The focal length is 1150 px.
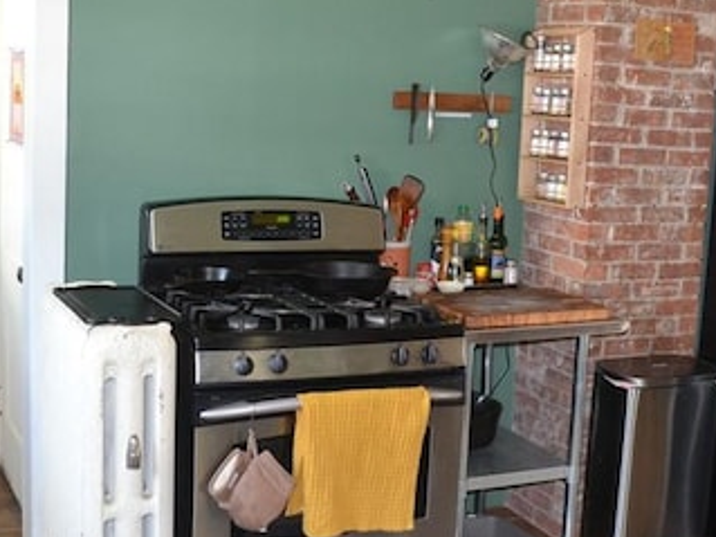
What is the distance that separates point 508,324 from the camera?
3457 mm

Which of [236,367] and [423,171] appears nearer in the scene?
[236,367]

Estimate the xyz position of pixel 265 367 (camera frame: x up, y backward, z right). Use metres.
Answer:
(-0.25, -2.89, -0.23)

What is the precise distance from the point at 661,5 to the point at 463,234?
1.02m

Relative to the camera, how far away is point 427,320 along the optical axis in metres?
3.15

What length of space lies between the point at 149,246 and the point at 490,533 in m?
1.49

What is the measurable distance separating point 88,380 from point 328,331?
1.99 feet

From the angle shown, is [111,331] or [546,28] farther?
[546,28]

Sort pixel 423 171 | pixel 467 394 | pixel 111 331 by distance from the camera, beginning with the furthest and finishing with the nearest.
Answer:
pixel 423 171 → pixel 467 394 → pixel 111 331

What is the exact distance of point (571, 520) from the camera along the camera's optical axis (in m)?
3.63

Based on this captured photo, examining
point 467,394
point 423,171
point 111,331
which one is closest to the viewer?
point 111,331

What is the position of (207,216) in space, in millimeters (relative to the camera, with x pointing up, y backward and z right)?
(152, -3384, -440)

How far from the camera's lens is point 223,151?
3.61 m

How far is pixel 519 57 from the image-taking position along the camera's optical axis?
3.91 metres

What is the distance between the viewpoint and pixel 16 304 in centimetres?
395

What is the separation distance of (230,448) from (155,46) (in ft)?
4.23

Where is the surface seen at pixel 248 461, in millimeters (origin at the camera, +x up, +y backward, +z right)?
(-469, -2836, -267)

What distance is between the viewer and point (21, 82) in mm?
3744

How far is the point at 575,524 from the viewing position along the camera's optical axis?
3809 millimetres

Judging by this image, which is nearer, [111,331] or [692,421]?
[111,331]

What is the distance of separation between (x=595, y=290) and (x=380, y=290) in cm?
81

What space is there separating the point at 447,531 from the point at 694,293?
1405 millimetres

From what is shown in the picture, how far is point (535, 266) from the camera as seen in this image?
4099 mm
